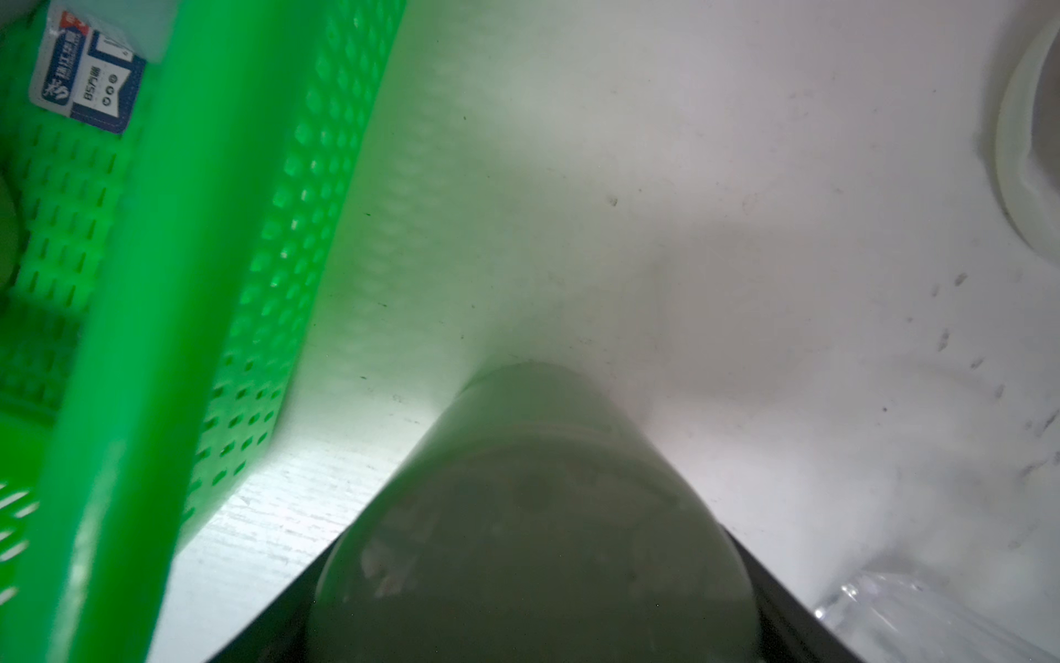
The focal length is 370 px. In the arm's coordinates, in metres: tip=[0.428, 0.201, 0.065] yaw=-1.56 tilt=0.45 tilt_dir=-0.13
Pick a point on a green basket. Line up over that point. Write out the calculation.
Green basket: pixel (182, 217)
Where the gripper would land: (525, 463)
Offset right in the image ≈ -0.045 m
Offset up in the image ≈ 0.063 m
Image right, in the arm's axes = (cos(yaw), sin(yaw)) = (cos(-1.56), sin(-1.56)) = (0.011, -1.000)
Image up, in the arm's axes = (-sin(yaw), cos(yaw)) = (1.000, 0.011)
Move = offset right × image right + offset up × image up = -0.045 × (0.011, -1.000) + 0.063 × (1.000, 0.011) = (0.063, 0.046) m
Target = tip + move = (0.428, 0.201) + (0.063, 0.046) = (0.491, 0.247) m
Distance to move = √(0.063² + 0.046²) = 0.078 m
Already lined up (within 0.02 m)? 0.078 ≥ 0.02, so no
